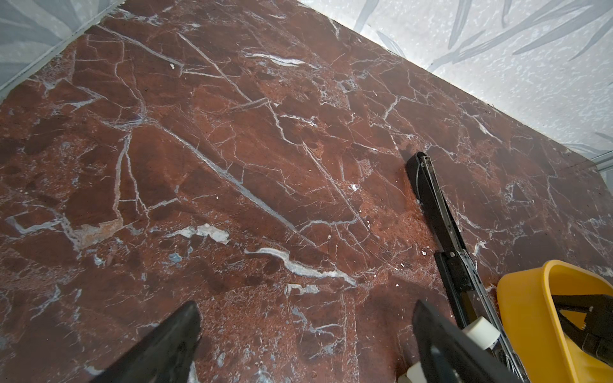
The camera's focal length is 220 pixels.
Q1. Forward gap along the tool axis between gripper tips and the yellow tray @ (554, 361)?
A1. 6.0 cm

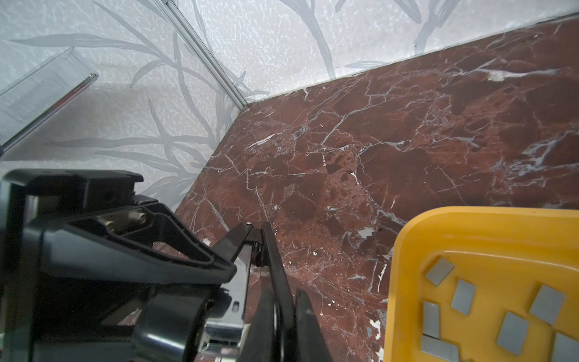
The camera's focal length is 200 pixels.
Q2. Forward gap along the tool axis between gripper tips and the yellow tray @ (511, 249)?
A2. 7.8 cm

